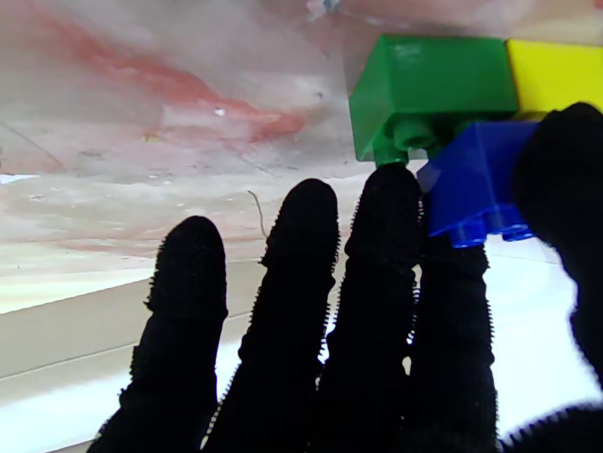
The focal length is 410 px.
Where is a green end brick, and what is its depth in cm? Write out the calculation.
Location: (434, 86)
Endpoints: (349, 105), (513, 82)
Apparent size = sqrt((513 - 349)^2 + (105 - 82)^2) = 166 px
Physical size ≈ 4.2 cm
Depth = focal length * physical size / apparent size = 410 * 4.2 / 166 = 10.4 cm
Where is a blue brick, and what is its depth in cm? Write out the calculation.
Location: (464, 176)
Endpoints: (476, 123), (476, 244)
Apparent size = 244 - 123 = 121 px
Physical size ≈ 2.8 cm
Depth = focal length * physical size / apparent size = 410 * 2.8 / 121 = 9.5 cm
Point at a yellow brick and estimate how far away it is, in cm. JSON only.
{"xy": [564, 74], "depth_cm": 10.4}
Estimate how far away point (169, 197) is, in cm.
19.7
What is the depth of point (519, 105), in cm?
9.9
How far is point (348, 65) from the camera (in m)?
0.105
